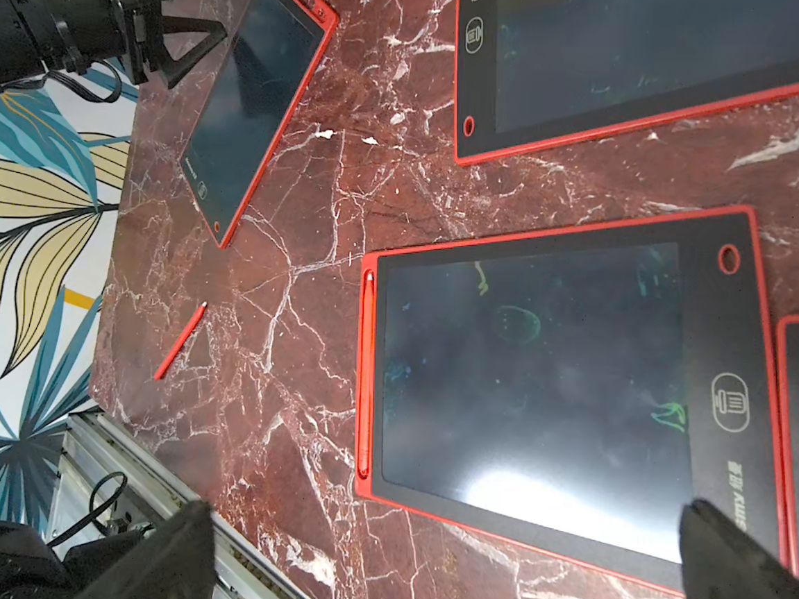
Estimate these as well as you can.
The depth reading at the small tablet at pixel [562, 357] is 0.225 m.
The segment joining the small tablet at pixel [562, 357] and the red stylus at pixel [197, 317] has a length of 0.370 m.
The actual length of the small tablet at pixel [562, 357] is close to 0.222 m.
